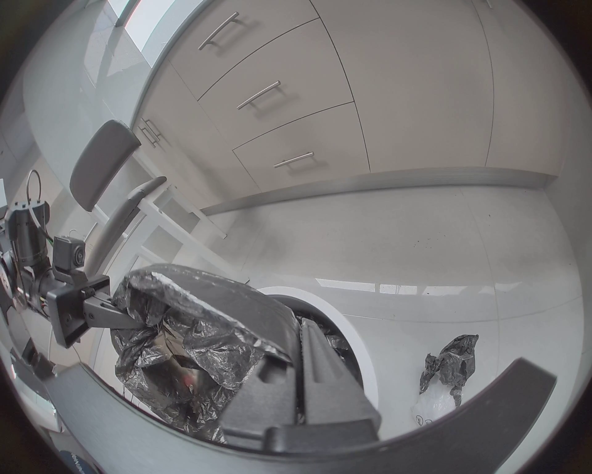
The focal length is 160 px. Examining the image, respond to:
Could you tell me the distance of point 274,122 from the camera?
416mm

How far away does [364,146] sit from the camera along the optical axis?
39.6cm

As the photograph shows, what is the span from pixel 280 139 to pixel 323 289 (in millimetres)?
472

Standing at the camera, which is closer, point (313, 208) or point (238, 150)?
point (238, 150)

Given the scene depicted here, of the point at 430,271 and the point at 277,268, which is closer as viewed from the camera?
the point at 430,271

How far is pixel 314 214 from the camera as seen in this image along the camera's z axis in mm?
629

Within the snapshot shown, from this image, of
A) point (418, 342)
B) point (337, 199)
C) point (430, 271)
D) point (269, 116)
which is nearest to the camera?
point (418, 342)

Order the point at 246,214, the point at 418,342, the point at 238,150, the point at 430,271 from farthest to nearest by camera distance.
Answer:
the point at 246,214
the point at 238,150
the point at 430,271
the point at 418,342

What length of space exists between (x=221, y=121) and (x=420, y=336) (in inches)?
32.29

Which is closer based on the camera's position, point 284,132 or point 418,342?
point 418,342

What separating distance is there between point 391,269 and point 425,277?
0.286 feet

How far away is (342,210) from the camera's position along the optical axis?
22.58 inches

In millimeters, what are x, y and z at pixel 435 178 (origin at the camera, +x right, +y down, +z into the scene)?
(481, -200, 421)

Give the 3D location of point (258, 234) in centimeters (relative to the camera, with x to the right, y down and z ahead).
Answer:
(-16.7, -0.9, 71.1)

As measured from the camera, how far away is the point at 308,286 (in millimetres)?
450

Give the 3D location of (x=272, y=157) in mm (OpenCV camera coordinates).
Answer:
(-80, -280, 526)

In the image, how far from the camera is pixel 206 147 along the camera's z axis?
55.5 centimetres

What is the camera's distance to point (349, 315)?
35.2 centimetres

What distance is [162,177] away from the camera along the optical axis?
18.50 inches

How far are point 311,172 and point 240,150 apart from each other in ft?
0.917

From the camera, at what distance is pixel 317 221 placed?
1.953 ft

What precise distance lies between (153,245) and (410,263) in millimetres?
1371

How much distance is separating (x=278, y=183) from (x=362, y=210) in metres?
0.336
